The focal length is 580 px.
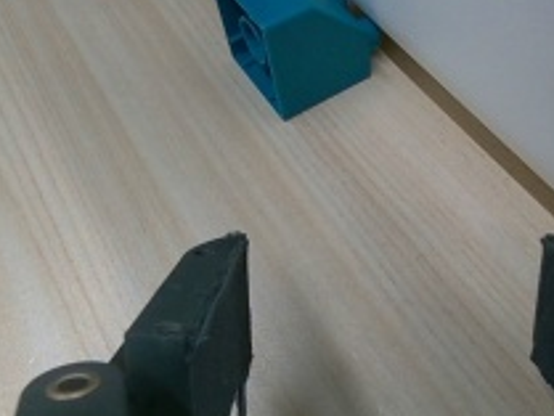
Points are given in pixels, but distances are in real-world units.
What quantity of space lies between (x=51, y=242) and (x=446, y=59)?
107mm

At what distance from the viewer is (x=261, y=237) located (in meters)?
0.141

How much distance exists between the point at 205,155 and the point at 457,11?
73mm

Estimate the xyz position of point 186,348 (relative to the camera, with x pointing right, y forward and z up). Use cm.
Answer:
(-1.0, 6.6, -1.6)

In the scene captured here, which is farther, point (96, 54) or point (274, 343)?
point (96, 54)

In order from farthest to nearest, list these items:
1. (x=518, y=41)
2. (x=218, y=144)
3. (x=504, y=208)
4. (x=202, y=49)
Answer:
(x=202, y=49) → (x=218, y=144) → (x=504, y=208) → (x=518, y=41)

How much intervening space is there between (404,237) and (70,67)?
0.115 metres

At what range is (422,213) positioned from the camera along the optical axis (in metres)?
0.138

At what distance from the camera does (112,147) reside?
164 mm

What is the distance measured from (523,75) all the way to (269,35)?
0.192ft

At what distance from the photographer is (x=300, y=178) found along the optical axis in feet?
0.488

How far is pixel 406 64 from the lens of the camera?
165 mm

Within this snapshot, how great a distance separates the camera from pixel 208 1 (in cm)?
19.2

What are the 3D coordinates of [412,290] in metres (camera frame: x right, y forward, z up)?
(0.031, 0.127, -0.019)

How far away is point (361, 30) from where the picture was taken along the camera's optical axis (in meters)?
0.152

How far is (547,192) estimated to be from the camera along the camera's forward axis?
0.444 ft

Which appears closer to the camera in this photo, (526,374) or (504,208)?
(526,374)
